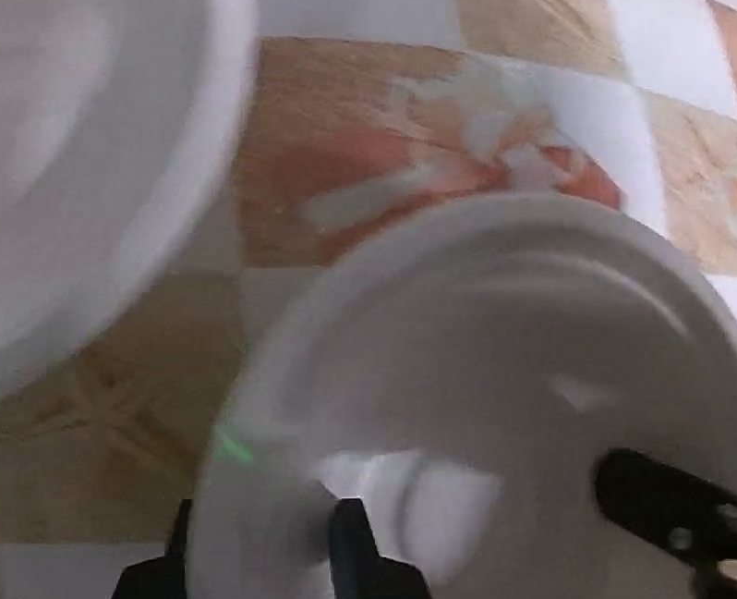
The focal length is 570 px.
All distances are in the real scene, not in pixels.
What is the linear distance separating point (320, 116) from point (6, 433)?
10.5 cm

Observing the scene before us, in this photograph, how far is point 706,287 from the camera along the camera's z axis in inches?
4.34

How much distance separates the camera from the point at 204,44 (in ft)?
0.284

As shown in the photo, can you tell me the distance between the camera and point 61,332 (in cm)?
7.3

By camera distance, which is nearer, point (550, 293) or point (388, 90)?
point (550, 293)

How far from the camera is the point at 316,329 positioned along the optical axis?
0.090m

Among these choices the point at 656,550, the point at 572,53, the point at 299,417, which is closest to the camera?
the point at 299,417

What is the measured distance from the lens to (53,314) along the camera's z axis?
73mm

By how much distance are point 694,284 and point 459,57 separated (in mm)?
85

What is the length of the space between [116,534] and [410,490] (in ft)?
0.220

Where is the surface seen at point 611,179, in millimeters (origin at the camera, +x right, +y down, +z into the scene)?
(72, -36, 155)

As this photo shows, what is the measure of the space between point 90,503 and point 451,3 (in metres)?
0.162

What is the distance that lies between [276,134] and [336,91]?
0.77 inches

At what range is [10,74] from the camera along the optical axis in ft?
0.382

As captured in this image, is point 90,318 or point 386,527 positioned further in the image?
point 386,527

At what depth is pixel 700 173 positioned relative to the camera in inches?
6.57

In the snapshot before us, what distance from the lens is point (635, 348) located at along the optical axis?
0.396 ft

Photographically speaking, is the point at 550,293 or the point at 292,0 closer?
the point at 550,293

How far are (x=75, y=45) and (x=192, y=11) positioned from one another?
53mm

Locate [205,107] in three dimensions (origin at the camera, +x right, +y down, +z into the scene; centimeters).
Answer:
(-2.4, -3.0, 8.3)

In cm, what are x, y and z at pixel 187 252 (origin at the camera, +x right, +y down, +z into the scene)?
(-4.0, -1.1, 12.2)

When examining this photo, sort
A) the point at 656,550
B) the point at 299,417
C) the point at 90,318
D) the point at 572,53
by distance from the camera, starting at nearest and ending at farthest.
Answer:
the point at 90,318
the point at 299,417
the point at 656,550
the point at 572,53

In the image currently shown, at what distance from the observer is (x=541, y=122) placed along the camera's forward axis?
15.1cm
